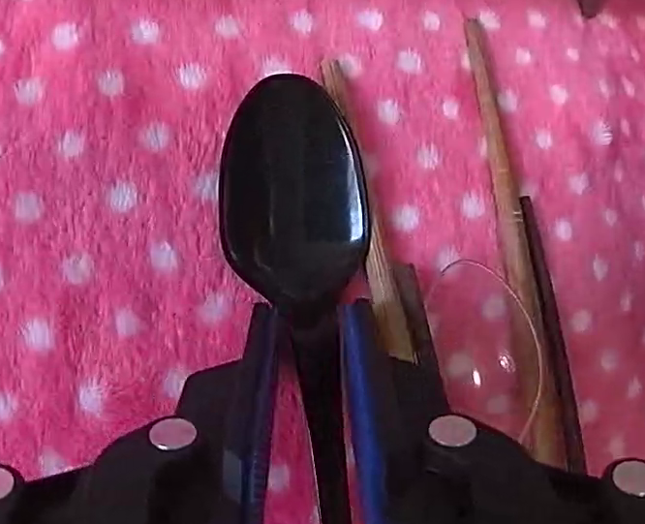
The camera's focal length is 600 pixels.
From this vantage point, how far off is the spot at (153, 69) (mm)? No need to be exact. Don't use digits.
Answer:
one hundred thirty-three millimetres
Report the depth value at the spot at (322, 495). Use mm. No need to be exact. Don't use digits.
Answer:
one hundred twenty-eight millimetres
From where the camera sits, does the spot at (81, 424) lie nearer than the spot at (561, 150)?
Answer:
yes
